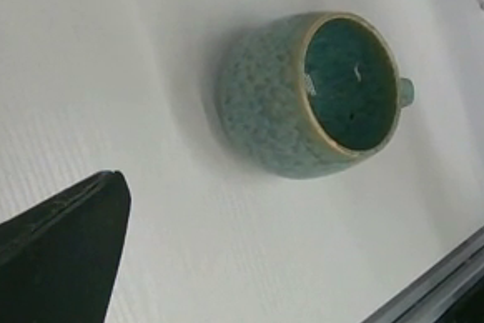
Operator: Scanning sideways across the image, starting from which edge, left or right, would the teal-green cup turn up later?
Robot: left
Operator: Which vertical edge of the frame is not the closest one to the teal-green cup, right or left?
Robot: left
